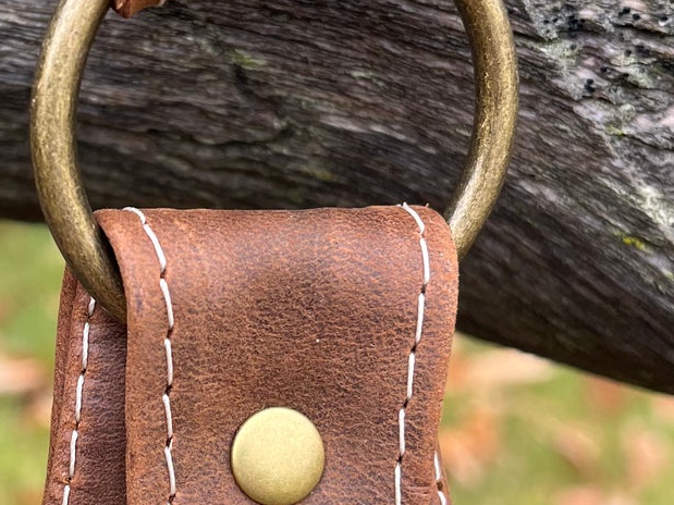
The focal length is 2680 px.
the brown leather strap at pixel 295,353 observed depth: 26.0 centimeters.
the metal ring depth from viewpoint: 25.7 centimeters.
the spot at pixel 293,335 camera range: 26.0 centimeters.
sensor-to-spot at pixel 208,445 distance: 25.9 centimeters.
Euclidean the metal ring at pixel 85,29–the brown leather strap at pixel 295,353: 3.7 centimeters.
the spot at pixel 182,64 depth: 28.8 centimeters.
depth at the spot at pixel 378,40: 28.4 centimeters.
